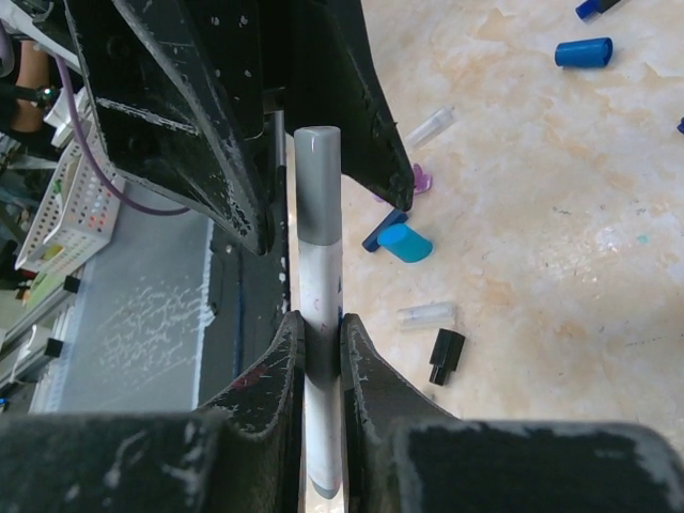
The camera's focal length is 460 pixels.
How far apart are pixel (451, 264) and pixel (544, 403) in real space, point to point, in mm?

106

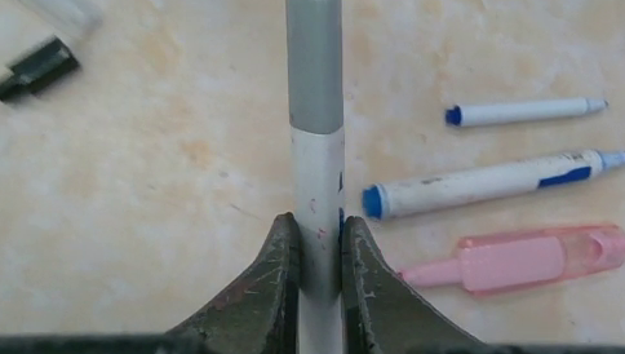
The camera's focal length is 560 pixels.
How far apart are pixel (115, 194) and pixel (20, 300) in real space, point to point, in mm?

55

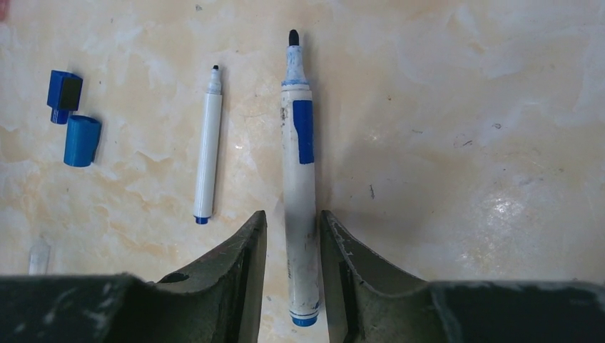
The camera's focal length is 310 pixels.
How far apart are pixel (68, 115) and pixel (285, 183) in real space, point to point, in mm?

166

